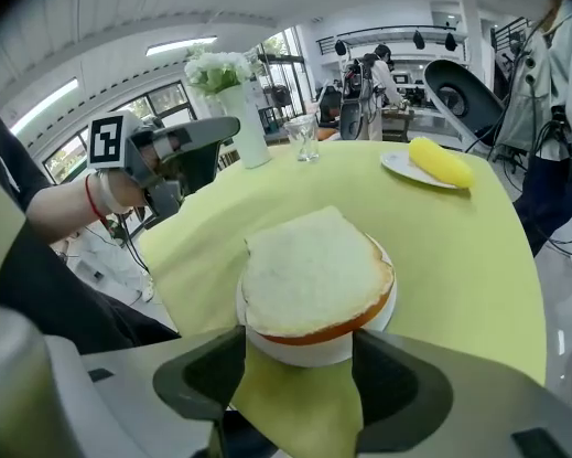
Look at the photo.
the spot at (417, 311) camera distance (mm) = 104
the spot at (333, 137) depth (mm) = 2783
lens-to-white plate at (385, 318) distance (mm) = 106
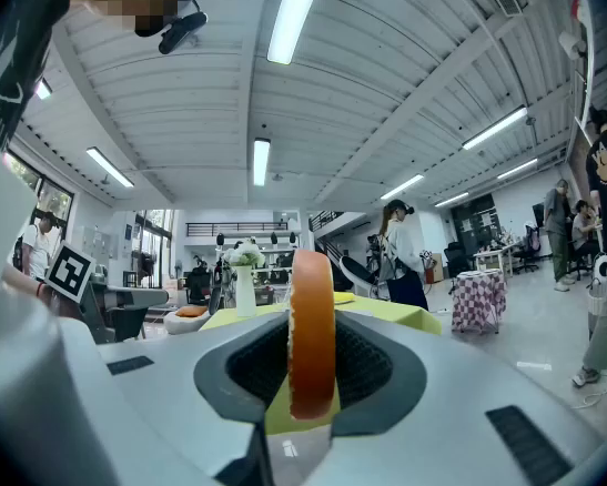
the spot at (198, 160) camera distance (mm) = 2439
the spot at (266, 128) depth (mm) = 2027
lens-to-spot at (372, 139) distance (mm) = 2233
